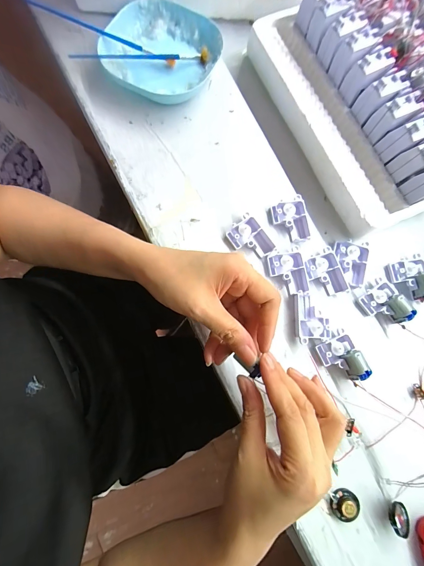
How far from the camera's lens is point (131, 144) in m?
0.314

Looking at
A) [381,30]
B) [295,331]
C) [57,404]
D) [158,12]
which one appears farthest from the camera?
[158,12]

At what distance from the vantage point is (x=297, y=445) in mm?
176

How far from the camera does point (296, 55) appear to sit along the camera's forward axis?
0.351 m

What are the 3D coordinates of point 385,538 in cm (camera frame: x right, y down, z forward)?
(15.7, 23.5, 24.1)

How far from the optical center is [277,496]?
172 millimetres

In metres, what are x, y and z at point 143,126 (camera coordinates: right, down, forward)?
(-0.084, -0.183, 0.322)

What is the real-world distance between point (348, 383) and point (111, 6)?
0.527m

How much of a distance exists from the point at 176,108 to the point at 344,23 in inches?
7.61

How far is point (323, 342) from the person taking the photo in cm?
27.5

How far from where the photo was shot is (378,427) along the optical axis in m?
0.267

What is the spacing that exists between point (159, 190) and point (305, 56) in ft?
0.803

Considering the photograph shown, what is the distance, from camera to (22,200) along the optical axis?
270 mm

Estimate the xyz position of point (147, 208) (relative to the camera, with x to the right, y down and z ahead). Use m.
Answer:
(-0.074, -0.081, 0.299)

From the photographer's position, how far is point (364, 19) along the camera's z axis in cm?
30.9

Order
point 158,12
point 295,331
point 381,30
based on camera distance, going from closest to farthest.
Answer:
point 295,331, point 381,30, point 158,12

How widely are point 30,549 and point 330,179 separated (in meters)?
0.405

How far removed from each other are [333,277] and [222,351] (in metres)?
0.152

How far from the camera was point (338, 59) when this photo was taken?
0.316m

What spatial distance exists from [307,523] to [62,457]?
0.745 feet

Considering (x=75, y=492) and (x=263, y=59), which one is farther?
(x=263, y=59)

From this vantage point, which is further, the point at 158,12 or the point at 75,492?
the point at 158,12
